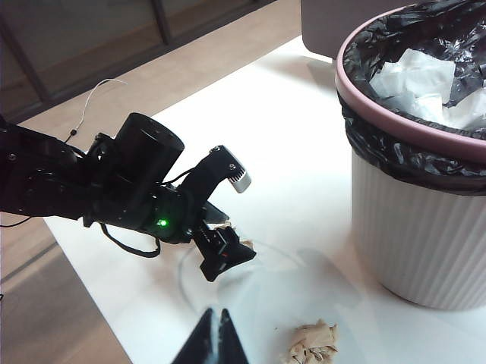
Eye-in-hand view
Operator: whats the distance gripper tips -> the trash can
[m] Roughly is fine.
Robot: 0.18 meters
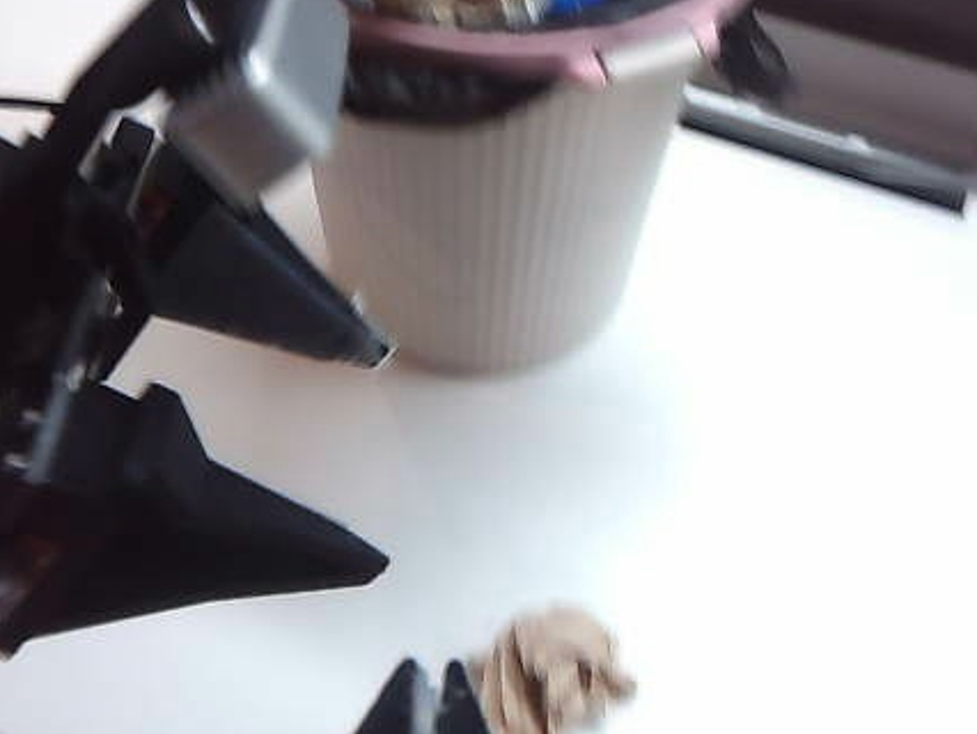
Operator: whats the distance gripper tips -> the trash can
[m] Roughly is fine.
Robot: 0.38 meters
